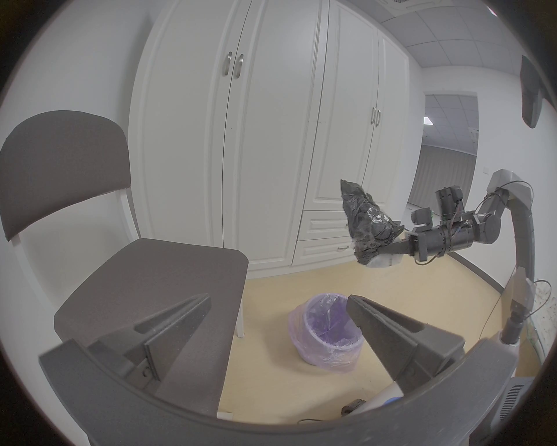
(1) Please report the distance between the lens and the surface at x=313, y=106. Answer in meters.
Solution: 0.566 m
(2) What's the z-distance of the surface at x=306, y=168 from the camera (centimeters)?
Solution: 68.9 cm
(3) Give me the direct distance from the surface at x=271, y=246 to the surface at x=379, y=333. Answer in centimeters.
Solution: 76.6 cm
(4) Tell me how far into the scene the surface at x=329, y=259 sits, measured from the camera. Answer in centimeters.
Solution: 103.2 cm
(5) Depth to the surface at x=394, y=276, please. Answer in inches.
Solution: 39.6 in
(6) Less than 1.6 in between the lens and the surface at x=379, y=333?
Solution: no
